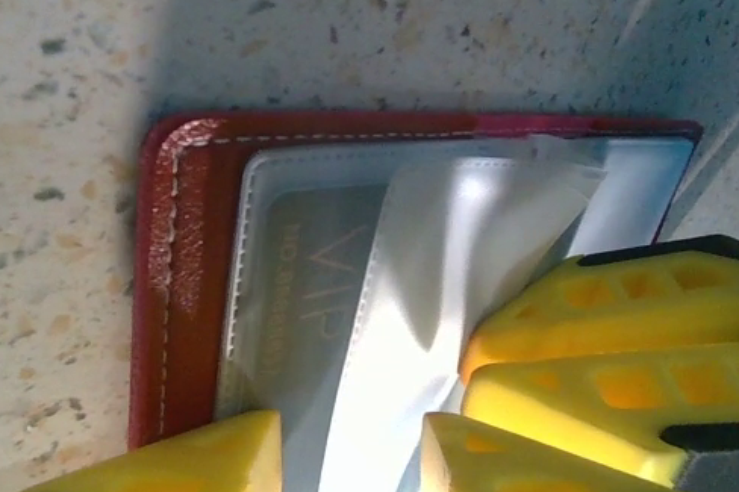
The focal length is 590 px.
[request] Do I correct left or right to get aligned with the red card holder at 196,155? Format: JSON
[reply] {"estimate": "left"}
